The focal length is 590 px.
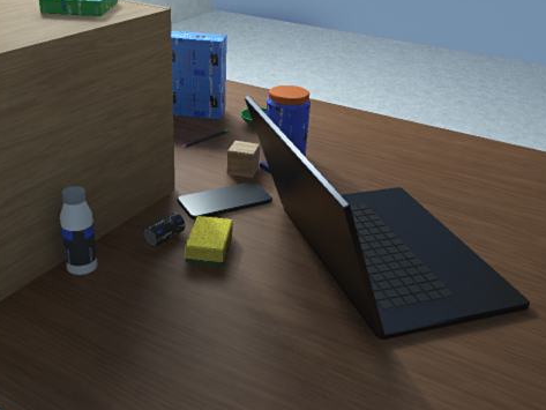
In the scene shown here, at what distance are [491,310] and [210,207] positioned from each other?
46.8cm

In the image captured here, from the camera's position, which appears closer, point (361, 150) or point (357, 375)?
point (357, 375)

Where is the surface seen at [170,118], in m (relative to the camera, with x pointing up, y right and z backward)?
(0.147, -0.175, -1.003)

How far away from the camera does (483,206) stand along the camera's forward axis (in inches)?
43.18

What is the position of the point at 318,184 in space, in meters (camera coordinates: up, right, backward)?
(0.025, 0.053, -0.702)

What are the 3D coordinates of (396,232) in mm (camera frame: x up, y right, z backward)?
(-45, 200, -976)

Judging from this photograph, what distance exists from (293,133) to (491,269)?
0.448m

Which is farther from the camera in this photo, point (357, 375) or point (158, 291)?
point (158, 291)

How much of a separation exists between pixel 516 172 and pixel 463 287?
1.531 feet

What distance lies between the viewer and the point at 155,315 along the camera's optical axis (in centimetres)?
78.1

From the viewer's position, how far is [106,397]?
25.91 inches

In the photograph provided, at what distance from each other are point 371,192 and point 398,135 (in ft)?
1.050

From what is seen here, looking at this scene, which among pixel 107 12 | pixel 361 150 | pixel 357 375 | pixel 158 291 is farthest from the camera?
pixel 361 150

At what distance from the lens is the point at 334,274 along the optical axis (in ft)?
2.840

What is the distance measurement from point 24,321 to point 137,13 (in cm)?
47.2

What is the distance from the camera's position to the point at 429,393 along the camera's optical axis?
698 millimetres

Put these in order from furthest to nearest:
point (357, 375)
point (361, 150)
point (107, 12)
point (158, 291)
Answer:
point (361, 150) → point (107, 12) → point (158, 291) → point (357, 375)

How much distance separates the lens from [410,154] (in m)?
1.277

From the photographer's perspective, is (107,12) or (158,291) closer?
(158,291)

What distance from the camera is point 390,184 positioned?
115.1 cm

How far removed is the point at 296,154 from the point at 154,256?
293 mm

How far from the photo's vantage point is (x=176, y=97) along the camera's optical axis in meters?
1.373

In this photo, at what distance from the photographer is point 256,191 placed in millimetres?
1078
